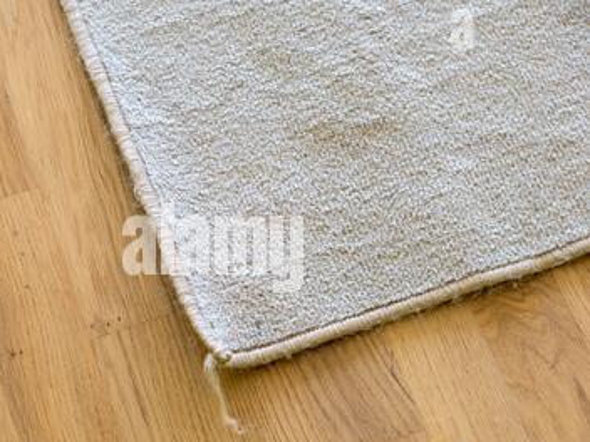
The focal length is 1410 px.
### From this vantage point, how far off is the loose white thread located at x=218, y=389? Use cm. Use a full sentence.
In this image, the depth of the loose white thread located at x=218, y=389 is roughly 107.8 centimetres.

